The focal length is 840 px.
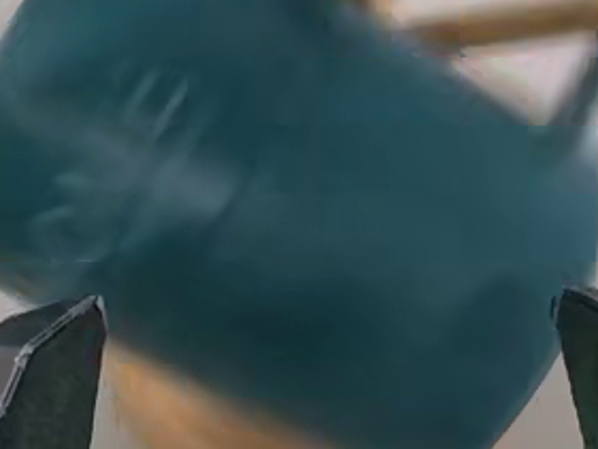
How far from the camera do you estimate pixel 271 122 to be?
5.17 inches

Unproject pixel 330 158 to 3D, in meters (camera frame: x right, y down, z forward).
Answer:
(0.005, -0.010, 0.132)

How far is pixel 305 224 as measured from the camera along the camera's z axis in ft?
0.421

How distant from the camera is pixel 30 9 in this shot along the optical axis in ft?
0.426

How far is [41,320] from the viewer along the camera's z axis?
0.281 ft

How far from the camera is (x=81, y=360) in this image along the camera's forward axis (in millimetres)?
90

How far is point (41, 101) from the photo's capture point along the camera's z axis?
0.413 ft

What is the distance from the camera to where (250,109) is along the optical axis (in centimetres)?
13.1

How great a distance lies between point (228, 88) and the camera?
13.1cm

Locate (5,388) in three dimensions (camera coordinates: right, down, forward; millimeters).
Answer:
(-25, 14, 70)

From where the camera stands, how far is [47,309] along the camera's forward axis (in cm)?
9.2
